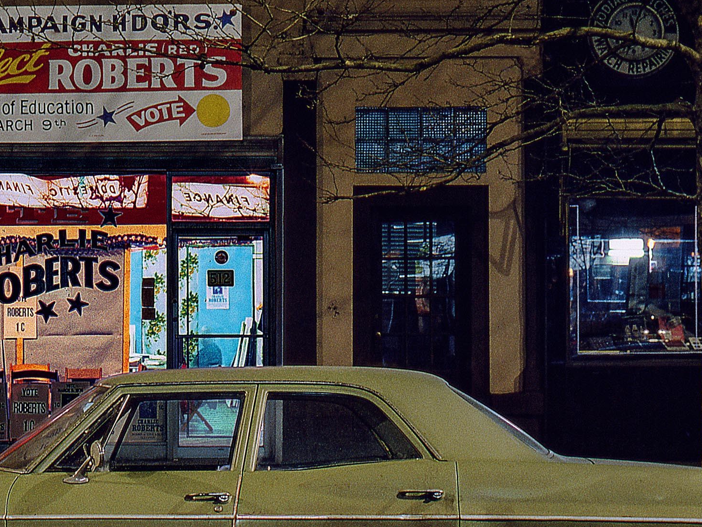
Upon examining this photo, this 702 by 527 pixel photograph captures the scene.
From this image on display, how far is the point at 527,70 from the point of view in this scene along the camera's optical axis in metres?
14.1

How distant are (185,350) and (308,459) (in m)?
8.08

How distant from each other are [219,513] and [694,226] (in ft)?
32.6

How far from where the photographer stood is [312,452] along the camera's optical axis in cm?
631

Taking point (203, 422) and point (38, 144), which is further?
point (38, 144)

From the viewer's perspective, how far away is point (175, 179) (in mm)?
14047

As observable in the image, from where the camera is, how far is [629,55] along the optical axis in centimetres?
1420

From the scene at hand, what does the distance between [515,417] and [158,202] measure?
4.36m

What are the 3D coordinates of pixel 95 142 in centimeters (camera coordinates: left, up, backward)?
(263, 125, -1368)

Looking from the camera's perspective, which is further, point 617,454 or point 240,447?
point 617,454

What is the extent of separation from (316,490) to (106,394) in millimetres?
1075

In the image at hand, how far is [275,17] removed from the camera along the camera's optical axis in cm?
1371

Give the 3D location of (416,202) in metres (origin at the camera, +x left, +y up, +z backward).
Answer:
(-0.66, 0.63, -14.16)

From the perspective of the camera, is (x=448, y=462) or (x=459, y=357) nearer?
(x=448, y=462)

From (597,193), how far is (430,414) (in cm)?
817

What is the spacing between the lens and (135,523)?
5951 mm

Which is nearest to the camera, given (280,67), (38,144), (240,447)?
(240,447)

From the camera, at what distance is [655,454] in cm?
1438

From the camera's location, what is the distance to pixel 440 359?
47.0ft

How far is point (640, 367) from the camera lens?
47.1ft

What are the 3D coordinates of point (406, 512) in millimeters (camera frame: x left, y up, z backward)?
(-247, -1132, -6146)

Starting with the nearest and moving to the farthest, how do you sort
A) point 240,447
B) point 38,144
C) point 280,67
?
point 240,447 → point 280,67 → point 38,144

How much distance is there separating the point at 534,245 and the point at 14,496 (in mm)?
9021
